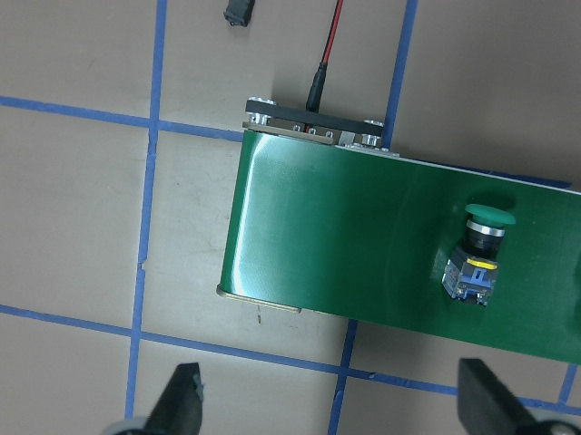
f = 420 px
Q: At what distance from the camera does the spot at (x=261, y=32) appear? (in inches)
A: 16.1 inches
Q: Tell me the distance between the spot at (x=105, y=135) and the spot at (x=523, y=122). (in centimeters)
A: 42.0 centimeters
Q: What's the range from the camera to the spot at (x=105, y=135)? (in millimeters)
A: 440 millimeters
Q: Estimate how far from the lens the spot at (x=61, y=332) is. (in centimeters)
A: 48.8 centimeters
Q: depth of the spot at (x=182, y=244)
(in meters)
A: 0.456 meters
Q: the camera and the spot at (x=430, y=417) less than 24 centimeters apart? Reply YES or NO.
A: NO
